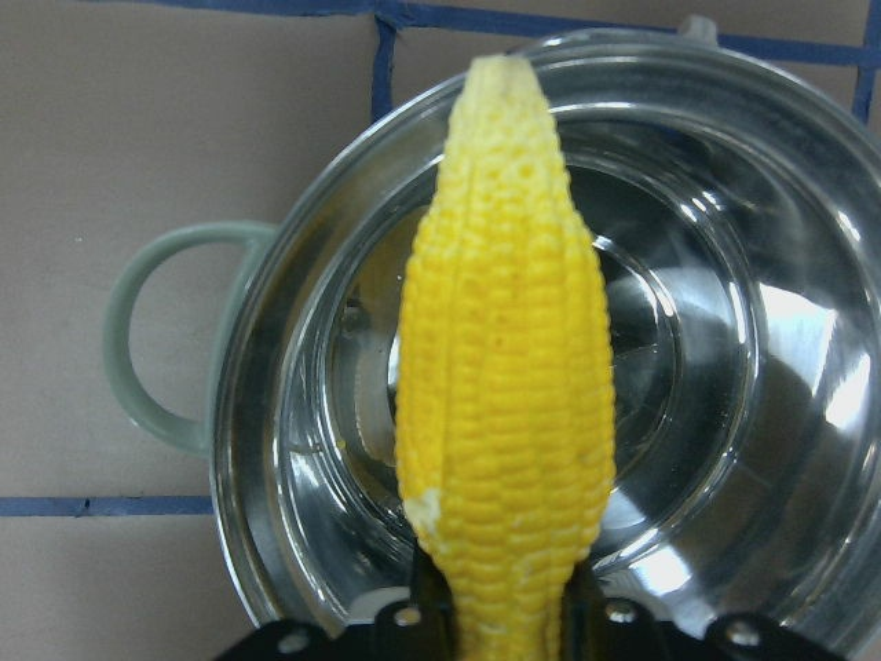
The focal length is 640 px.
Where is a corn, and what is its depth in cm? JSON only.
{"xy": [505, 398], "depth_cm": 11.9}
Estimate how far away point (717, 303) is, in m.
0.28
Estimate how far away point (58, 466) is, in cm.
31.1
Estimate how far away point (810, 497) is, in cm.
24.5
